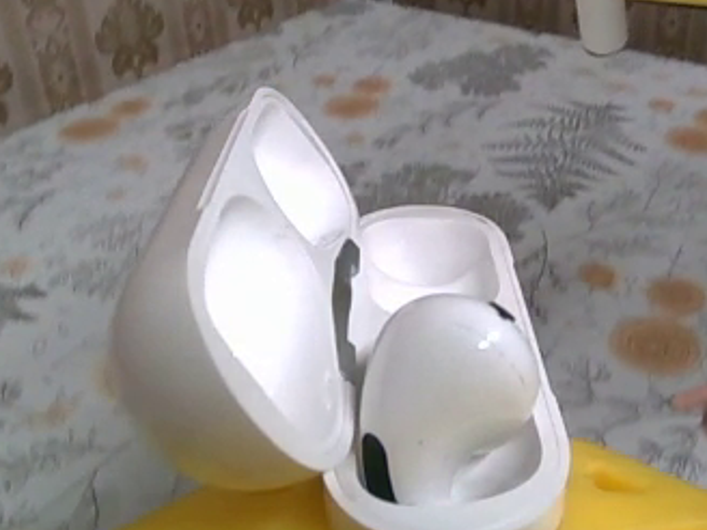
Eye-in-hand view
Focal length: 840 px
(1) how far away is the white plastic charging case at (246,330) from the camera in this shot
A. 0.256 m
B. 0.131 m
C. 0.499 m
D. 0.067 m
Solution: D.
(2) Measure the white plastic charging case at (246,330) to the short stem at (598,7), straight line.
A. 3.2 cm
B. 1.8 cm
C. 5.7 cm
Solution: C.
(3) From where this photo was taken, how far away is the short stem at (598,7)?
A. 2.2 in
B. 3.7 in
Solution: B.
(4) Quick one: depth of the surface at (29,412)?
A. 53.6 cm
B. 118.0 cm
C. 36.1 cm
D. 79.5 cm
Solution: C.
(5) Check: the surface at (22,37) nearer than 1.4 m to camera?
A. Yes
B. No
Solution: A.
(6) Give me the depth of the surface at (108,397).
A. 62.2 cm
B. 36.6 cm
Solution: B.
